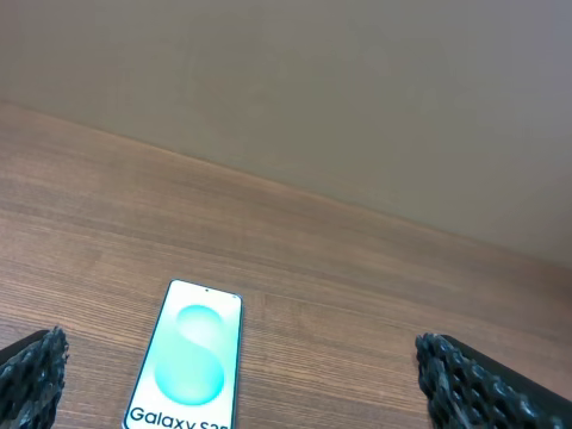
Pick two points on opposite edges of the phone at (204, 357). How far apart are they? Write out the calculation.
Physical size ≈ 6.9 cm
Opposite edges: (146, 353), (237, 360)
Size in pixels = √((237 - 146)² + (360 - 353)²) = 91 px
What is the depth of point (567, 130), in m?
0.597
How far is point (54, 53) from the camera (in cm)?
54.7
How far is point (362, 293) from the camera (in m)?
0.444
